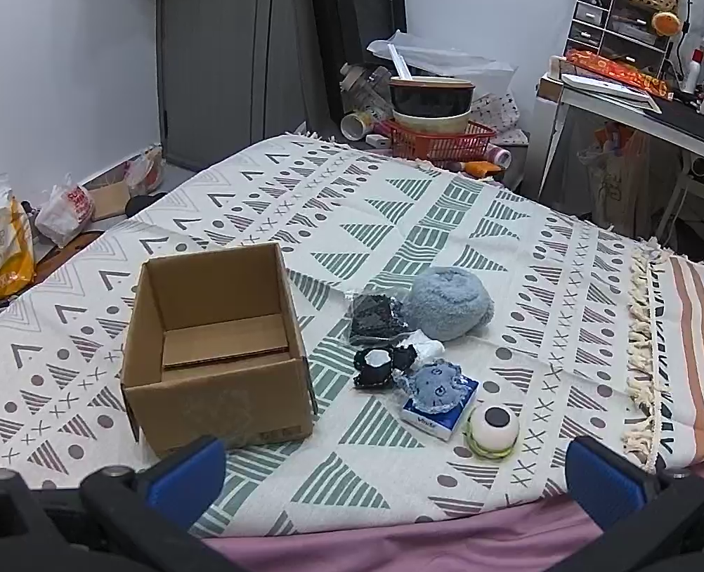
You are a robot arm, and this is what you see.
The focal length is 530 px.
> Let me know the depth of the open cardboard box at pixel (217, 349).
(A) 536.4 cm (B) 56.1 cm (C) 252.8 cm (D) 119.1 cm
B
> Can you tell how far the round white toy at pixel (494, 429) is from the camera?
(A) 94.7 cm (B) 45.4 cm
B
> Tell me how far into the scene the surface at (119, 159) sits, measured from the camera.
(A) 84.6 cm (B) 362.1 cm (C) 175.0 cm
C
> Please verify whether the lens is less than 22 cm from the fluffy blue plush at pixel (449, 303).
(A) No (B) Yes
A
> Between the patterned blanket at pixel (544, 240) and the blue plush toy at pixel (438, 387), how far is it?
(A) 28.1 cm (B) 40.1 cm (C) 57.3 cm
B
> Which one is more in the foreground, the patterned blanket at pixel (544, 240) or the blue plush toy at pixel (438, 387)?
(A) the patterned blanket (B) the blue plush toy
B
